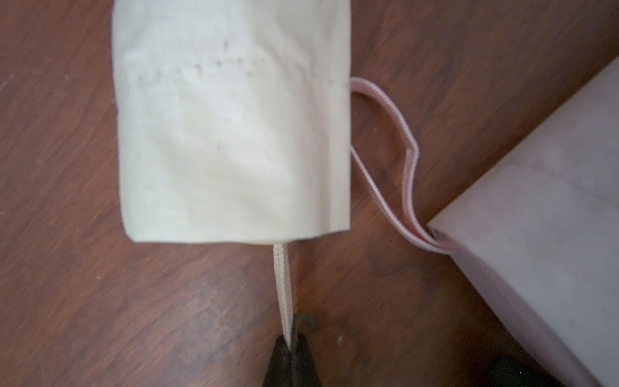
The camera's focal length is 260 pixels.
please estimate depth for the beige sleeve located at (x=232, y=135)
5.9cm
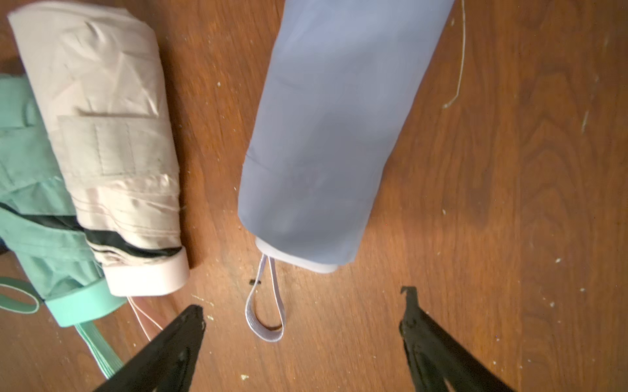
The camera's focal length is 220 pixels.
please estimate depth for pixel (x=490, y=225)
13.6cm
